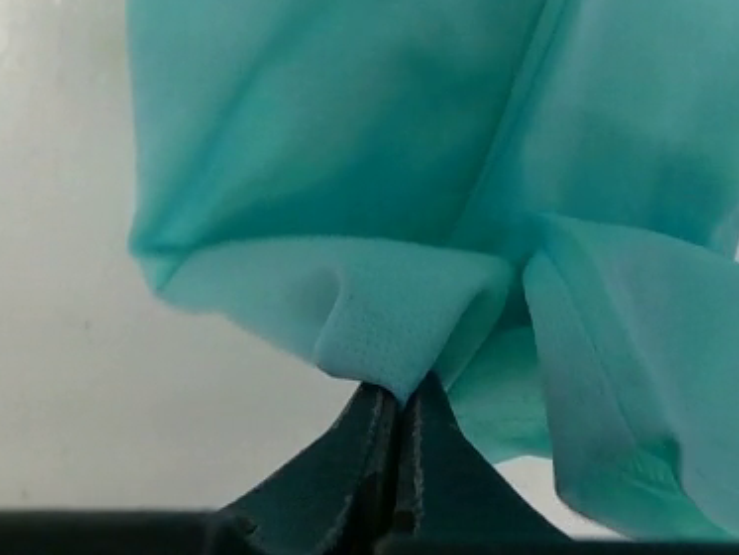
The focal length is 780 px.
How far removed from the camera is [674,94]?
0.788 feet

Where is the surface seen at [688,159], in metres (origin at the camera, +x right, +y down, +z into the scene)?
(0.108, -0.040, 0.254)

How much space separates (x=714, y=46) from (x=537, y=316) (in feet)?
0.392

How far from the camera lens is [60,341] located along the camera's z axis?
0.241m

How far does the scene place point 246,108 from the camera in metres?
0.212

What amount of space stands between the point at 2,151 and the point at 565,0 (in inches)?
6.09

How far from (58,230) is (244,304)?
5.4 cm

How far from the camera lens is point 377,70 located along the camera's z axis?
0.704 ft

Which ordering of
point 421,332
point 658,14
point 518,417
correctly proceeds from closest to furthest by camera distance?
1. point 421,332
2. point 518,417
3. point 658,14

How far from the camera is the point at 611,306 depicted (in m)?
0.170

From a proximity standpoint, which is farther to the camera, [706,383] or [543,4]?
[543,4]

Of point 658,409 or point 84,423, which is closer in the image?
point 658,409

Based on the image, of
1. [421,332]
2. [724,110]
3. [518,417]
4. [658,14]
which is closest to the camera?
[421,332]

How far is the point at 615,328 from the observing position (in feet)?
0.544

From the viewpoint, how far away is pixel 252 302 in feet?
0.751

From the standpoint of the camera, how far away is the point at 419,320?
14.7 centimetres

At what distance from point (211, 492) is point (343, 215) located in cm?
12.9

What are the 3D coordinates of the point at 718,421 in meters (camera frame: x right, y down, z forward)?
(0.070, 0.029, 0.149)

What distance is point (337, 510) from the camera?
0.080m

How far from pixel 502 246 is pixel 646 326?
0.264 ft

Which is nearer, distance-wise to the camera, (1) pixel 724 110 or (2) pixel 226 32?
(2) pixel 226 32

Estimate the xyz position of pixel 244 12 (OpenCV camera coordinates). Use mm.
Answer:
(-31, -66, 197)

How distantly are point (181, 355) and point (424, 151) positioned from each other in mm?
102
